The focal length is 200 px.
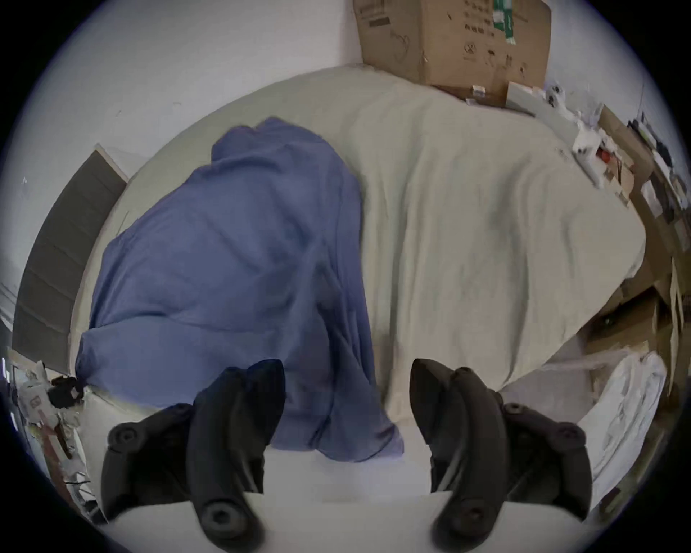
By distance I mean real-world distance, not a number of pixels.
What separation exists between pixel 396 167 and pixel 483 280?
0.488ft

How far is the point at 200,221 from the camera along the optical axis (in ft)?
0.743

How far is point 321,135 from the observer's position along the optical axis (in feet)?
0.848

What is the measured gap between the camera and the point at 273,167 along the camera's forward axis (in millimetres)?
239

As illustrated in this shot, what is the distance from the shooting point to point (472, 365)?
116mm

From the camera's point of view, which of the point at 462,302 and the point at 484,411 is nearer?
the point at 484,411

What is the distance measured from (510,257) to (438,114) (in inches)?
11.35

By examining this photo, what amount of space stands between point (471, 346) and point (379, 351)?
0.066 metres

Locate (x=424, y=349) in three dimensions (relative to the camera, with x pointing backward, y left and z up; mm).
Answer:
(-127, -54, -50)

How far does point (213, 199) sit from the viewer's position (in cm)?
23.6

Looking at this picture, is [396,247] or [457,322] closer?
[457,322]

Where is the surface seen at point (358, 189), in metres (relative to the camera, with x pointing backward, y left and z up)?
(-0.214, -0.015, 0.097)

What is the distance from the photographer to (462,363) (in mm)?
118

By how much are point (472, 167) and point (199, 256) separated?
1.144 feet

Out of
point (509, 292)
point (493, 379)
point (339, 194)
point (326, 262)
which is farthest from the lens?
point (339, 194)

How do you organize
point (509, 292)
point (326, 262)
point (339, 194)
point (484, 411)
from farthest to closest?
point (339, 194), point (326, 262), point (509, 292), point (484, 411)

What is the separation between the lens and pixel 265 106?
413 mm

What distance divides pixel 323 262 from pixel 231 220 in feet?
0.444

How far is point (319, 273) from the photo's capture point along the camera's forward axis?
0.645ft

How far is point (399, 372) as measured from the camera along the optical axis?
12.4 centimetres

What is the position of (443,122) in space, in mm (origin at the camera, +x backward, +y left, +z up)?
(-241, -158, 247)

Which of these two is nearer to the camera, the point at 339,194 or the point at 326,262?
the point at 326,262

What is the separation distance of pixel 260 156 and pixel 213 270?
0.170 metres
